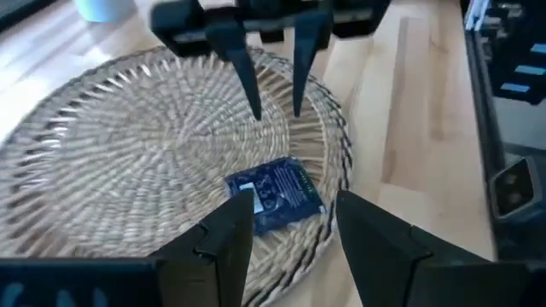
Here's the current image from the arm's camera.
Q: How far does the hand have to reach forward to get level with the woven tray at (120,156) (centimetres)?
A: 17.3 centimetres
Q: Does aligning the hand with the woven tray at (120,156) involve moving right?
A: Nope
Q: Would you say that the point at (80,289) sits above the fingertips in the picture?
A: Nope
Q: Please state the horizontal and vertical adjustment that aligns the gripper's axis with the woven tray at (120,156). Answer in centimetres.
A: Left 17.2 centimetres, down 4.4 centimetres
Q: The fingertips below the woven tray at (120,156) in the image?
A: Yep
